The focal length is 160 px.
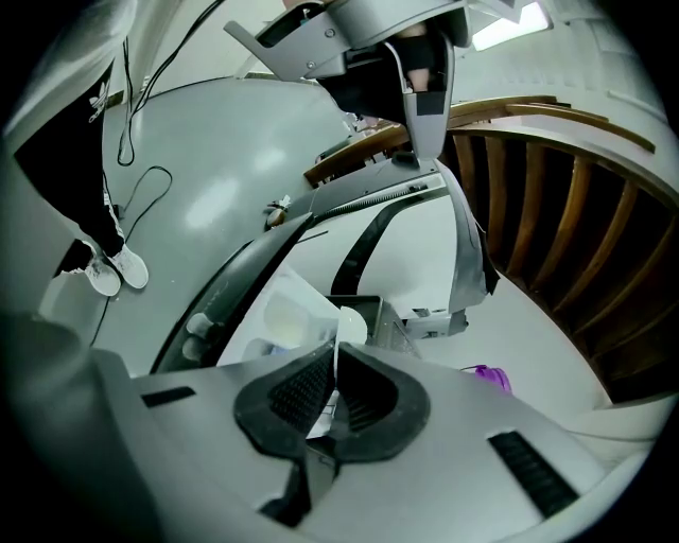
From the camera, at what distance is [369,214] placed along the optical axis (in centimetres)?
51.2

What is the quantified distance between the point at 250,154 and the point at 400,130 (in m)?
1.144

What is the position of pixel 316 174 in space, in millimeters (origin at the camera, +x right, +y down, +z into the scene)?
(-219, -908, 1451)

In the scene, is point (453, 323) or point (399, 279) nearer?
point (399, 279)

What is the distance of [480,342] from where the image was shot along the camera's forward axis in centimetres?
101.4

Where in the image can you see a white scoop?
(349, 326)

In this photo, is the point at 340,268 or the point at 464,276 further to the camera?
the point at 340,268

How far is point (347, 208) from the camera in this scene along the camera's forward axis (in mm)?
579

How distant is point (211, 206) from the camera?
74.9 centimetres

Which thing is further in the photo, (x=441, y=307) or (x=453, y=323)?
(x=453, y=323)

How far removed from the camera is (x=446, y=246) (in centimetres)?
36.7

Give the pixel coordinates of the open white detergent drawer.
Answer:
(278, 319)

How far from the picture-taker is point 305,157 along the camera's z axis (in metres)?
1.454

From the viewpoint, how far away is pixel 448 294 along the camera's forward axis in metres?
0.403

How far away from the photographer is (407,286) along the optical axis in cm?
42.8

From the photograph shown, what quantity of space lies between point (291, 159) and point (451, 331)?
6.337 ft

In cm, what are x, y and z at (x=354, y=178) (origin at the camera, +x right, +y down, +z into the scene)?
(7.2, -39.4, 66.6)

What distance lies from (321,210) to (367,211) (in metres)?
0.229

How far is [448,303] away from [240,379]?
56.5 cm

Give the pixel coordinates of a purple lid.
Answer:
(487,377)
